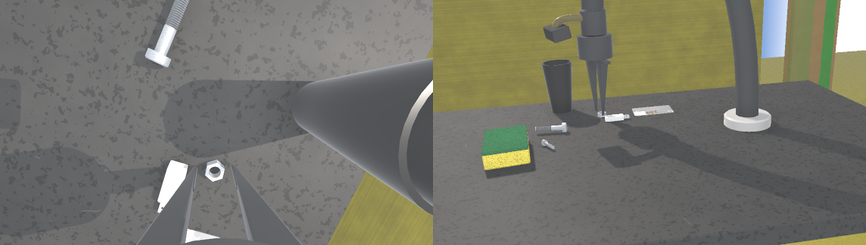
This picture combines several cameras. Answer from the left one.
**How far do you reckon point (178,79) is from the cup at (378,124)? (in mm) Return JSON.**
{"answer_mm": 138}

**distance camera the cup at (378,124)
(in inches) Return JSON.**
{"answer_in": 3.1}

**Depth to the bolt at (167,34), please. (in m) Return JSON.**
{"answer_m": 0.148}

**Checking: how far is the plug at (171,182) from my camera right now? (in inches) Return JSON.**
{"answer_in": 6.9}

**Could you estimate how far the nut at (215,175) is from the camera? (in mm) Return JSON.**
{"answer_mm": 182}

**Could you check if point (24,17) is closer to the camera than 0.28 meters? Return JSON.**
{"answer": true}

